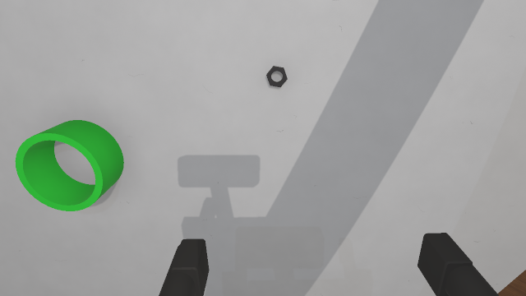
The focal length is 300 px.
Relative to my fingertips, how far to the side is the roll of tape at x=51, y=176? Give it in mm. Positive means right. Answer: -267
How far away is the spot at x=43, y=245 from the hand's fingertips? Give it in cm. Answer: 44.5
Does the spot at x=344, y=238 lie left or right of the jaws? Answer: right
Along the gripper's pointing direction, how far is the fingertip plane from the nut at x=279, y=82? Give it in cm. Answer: 22.1
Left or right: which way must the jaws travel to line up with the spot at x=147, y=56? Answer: left
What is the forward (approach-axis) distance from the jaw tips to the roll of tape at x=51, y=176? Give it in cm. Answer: 21.8
